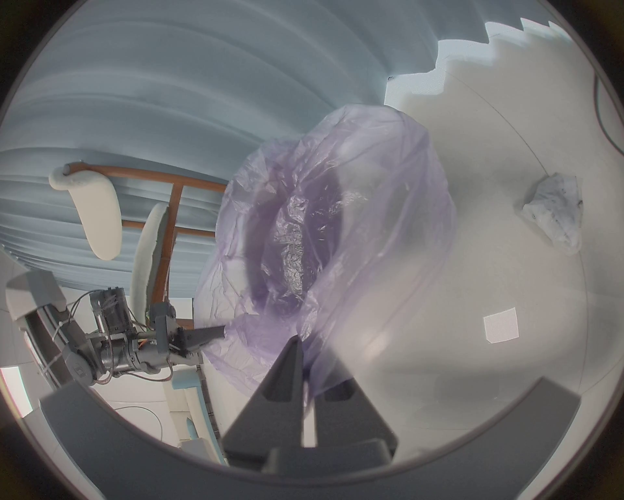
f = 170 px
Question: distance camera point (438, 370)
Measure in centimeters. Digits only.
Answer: 20.8

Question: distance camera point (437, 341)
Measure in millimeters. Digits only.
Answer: 224

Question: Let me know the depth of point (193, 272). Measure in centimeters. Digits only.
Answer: 125.9

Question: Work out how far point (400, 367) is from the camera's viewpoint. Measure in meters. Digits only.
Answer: 0.263

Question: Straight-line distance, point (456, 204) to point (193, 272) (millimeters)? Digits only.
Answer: 1646

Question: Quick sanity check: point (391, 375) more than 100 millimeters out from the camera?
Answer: Yes.

